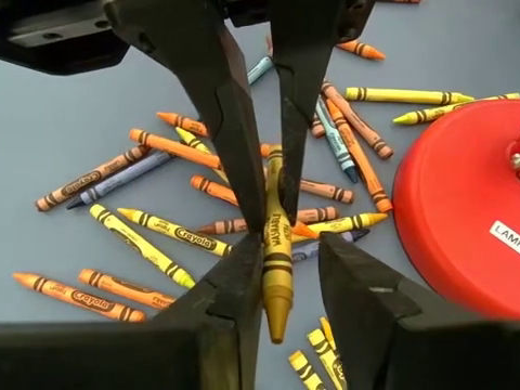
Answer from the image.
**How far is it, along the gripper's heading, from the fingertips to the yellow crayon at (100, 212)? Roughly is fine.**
Approx. 12cm

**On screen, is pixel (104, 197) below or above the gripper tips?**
Above

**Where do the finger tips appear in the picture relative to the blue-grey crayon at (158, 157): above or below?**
Below

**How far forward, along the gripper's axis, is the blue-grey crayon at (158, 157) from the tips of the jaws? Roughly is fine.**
Approx. 15cm

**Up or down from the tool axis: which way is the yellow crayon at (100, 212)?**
Down

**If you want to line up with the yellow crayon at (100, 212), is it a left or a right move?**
Left

